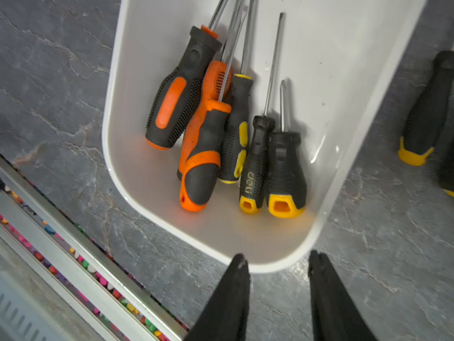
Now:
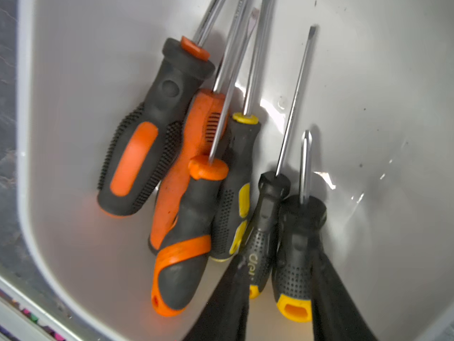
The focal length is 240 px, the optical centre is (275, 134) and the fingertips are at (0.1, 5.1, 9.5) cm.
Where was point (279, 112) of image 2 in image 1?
[264, 72]
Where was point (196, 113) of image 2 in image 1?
[210, 72]
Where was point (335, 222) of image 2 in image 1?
[309, 152]
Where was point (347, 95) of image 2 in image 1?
[308, 54]
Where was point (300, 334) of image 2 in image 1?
[285, 231]
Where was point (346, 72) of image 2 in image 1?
[306, 39]
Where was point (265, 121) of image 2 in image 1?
[255, 80]
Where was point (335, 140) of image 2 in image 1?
[303, 87]
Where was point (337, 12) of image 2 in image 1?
[296, 3]
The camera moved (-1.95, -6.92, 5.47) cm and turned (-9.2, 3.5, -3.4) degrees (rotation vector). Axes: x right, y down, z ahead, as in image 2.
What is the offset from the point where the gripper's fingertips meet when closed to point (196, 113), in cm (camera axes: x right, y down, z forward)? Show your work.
Same point in image 1: (210, 72)
Lens distortion: small
Without the rotation = (210, 72) rotated by (9.2, -3.5, 3.4) degrees = (195, 22)
Parallax in y = 22 - 113 = -91 px
Pixels from centre = 22 - 134 = -112 px
Depth = (focal length × move down - pixels from centre × move ahead) / parallax = (240 × (-6.92) - (-112) × 5.47) / (-91) = (-1660.8 - (-612.64)) / (-91) = -1048.16 / (-91) = 11.5 cm
Right of the camera = (x - centre x) × depth / focal length = (196 - 275) × 11.5 / 240 = -3.8 cm
Down from the camera = (y - centre y) × depth / focal length = (113 - 134) × 11.5 / 240 = -1.0 cm
Offset = (right, down, depth) - fingertips = (-3.8, -1.0, 11.5) - (0.1, 5.1, 9.5) = (-3.9, -6.1, 2.0) cm
Would closing now pinch that exact spot? no
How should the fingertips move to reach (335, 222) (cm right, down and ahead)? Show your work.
Same point in image 1: (309, 152)
Lens distortion: small
Without the rotation = (309, 152) rotated by (9.2, -3.5, 3.4) degrees = (294, 115)
Parallax in y = 115 - 222 = -107 px
Pixels from centre = 115 - 134 = -19 px
Depth = (focal length × move down - pixels from centre × move ahead) / parallax = (240 × (-6.92) - (-19) × 5.47) / (-107) = (-1660.8 - (-103.93)) / (-107) = -1556.87 / (-107) = 14.6 cm
Right of the camera ≈ 3.6 cm
Down from the camera ≈ 5.0 cm
Offset = (right, down, depth) - fingertips = (3.6, 5.0, 14.6) - (0.1, 5.1, 9.5) = (3.5, -0.1, 5.1) cm
Would closing now pinch that exact spot? no
